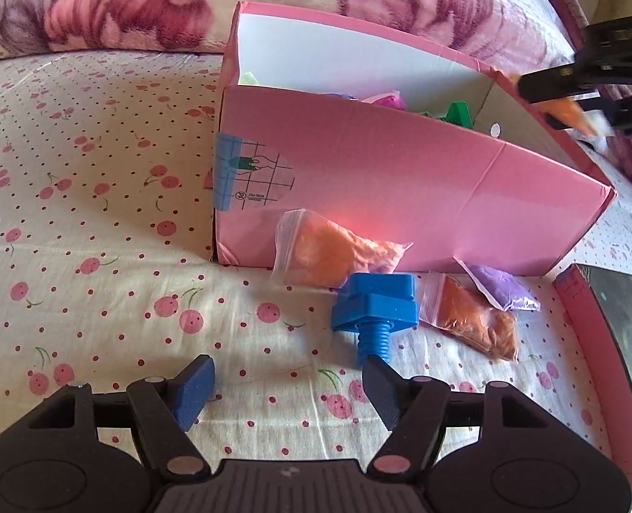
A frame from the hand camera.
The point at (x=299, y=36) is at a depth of 0.270 metres.
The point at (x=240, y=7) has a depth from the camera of 0.219 metres.
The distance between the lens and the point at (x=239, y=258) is 0.191 metres.
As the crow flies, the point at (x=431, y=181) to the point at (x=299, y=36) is 0.202 metres.
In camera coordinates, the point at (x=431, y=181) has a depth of 0.166 metres.
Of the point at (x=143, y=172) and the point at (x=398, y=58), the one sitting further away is the point at (x=398, y=58).
